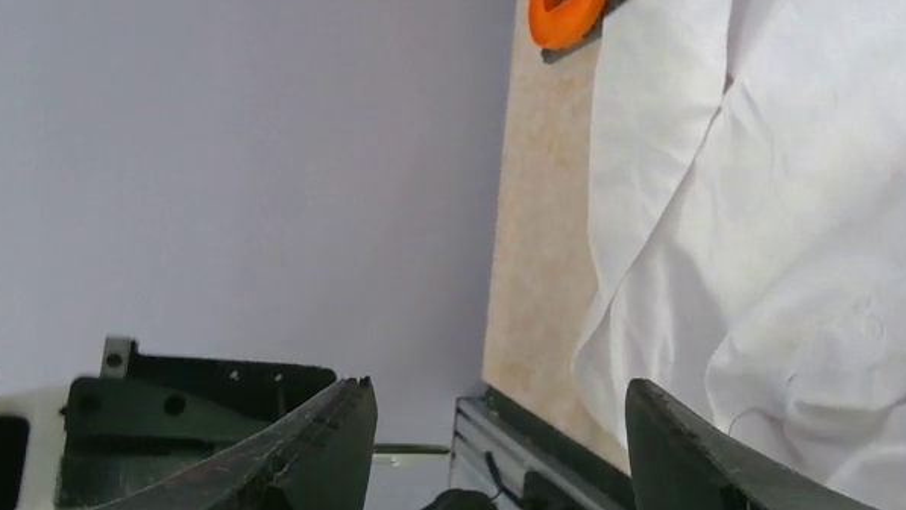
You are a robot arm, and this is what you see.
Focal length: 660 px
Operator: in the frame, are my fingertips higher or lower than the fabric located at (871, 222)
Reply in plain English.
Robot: The fingertips are lower in the frame.
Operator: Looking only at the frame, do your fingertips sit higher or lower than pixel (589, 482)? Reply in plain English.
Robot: The fingertips are higher in the frame.
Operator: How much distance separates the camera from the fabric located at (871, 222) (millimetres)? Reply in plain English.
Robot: Around 305mm.
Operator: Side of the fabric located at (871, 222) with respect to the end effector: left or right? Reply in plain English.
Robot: For the fabric located at (871, 222), it's right.
